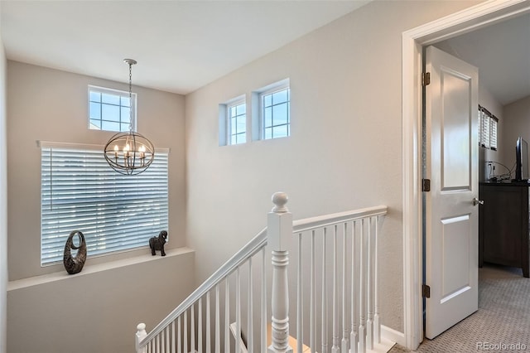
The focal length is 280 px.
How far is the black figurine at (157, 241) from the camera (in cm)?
405.5
